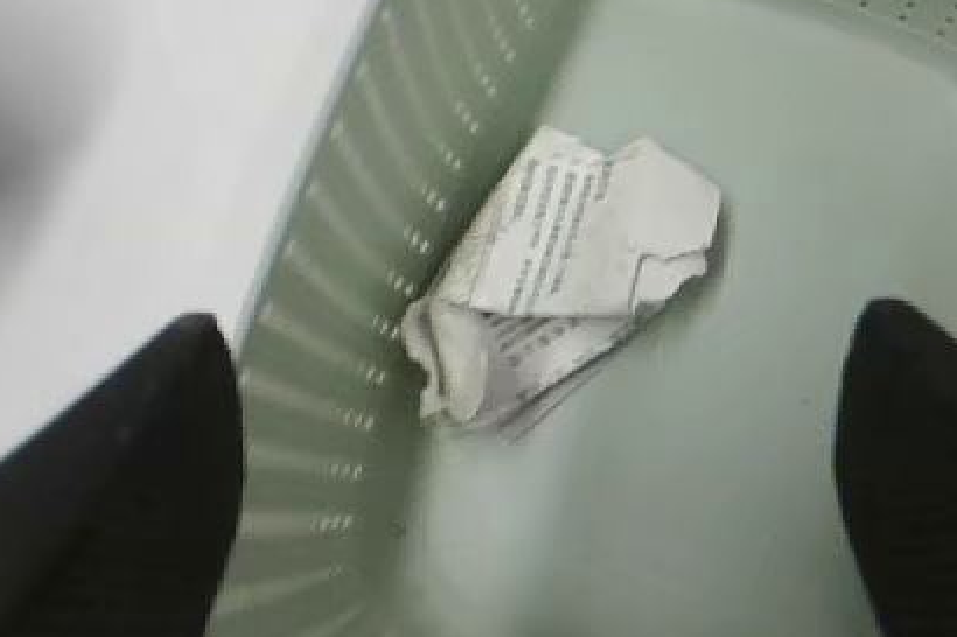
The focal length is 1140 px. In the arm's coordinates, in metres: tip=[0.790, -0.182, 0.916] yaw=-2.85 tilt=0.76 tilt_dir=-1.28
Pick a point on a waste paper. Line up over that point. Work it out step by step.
Waste paper: at (556, 269)
Going straight down, the gripper lands at: (533, 482)
Gap right in the image ≈ 0.005 m
Gap up in the image ≈ 0.044 m
Image right, in the arm's axes = (cos(yaw), sin(yaw)) = (cos(-2.85), sin(-2.85)) = (-0.958, -0.287)
Image up, in the arm's axes = (-sin(yaw), cos(yaw)) = (0.287, -0.958)
Move = gap right × image right + gap up × image up = 0.005 × (-0.958, -0.287) + 0.044 × (0.287, -0.958) = (0.008, -0.044) m
Target = tip + move = (0.790, -0.182) + (0.008, -0.044) = (0.798, -0.226) m
Length of the move = √(0.008² + (-0.044)²) = 0.045 m
Lined up before moving (within 0.02 m)? 0.045 ≥ 0.02, so no
